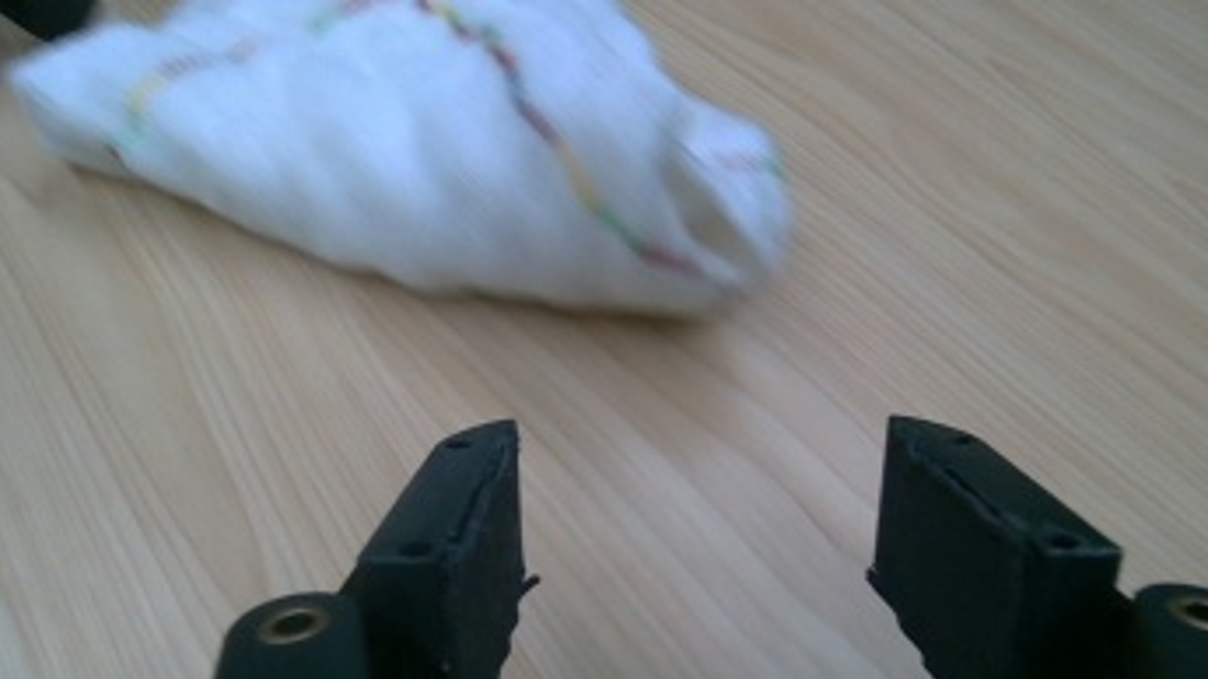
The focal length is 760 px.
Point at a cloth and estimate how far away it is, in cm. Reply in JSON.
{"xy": [425, 148], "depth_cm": 17.1}
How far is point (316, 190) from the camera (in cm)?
18.3
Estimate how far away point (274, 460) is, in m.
0.172
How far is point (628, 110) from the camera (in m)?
0.159
